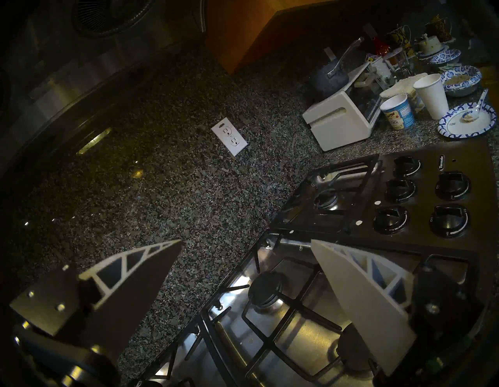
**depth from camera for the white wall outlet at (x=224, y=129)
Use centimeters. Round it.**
59 centimeters.

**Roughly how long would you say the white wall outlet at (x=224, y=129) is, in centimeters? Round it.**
11 centimeters.

